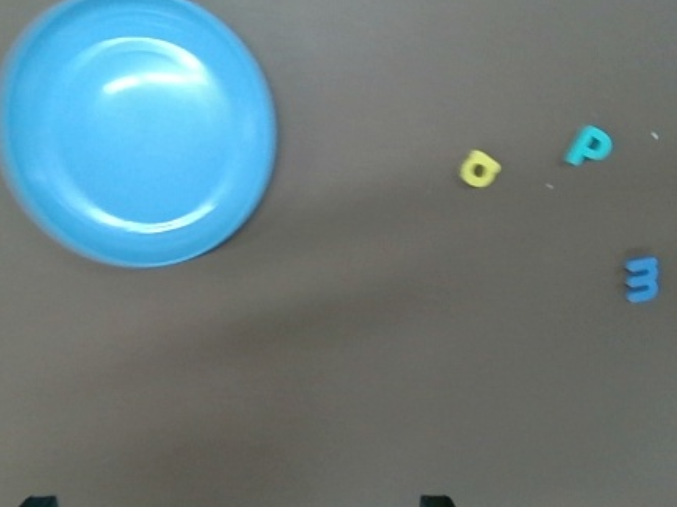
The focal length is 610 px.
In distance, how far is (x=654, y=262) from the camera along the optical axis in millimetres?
526

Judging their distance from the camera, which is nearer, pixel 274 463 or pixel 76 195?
pixel 76 195

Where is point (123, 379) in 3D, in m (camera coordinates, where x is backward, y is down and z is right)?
(-0.497, 0.106, -0.182)

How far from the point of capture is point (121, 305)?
0.482 meters

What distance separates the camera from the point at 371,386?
526 millimetres

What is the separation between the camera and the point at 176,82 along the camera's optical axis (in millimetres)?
443

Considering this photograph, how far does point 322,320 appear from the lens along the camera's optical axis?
1.662 ft

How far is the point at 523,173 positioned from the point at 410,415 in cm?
22.4

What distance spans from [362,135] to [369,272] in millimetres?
109

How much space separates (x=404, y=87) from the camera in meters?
0.471

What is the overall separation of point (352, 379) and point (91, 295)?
0.229 meters

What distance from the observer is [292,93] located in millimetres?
462

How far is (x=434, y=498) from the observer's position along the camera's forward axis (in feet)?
0.478

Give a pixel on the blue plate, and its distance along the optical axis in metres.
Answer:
(139, 127), 0.448 metres

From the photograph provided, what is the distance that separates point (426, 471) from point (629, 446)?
0.187 meters

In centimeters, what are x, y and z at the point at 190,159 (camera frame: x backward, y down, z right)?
(-45.8, -7.2, -11.2)

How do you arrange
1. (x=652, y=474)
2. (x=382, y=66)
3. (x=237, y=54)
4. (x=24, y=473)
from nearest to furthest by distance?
(x=237, y=54) < (x=382, y=66) < (x=24, y=473) < (x=652, y=474)

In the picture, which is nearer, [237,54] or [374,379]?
[237,54]
